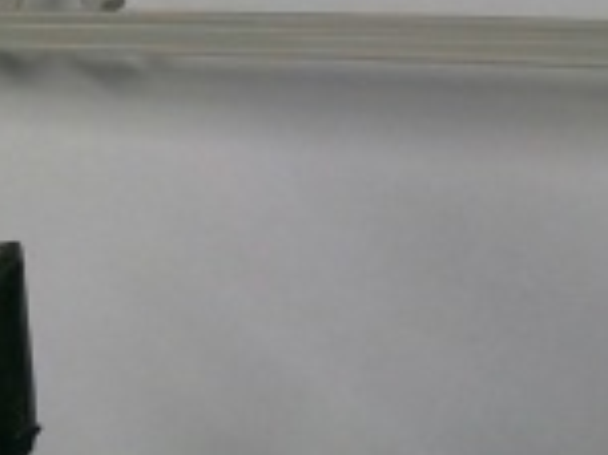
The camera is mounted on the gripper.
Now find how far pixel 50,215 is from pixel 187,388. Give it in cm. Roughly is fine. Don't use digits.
Five centimetres
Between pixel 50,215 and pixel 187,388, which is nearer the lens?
Pixel 187,388
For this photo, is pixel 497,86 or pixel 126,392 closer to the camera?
Pixel 126,392
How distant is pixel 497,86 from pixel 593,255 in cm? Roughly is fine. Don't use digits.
Five centimetres
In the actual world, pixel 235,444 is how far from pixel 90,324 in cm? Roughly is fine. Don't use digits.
Four centimetres
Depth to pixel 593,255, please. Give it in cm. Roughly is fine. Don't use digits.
Sixteen centimetres
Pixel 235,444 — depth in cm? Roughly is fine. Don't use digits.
Fifteen centimetres
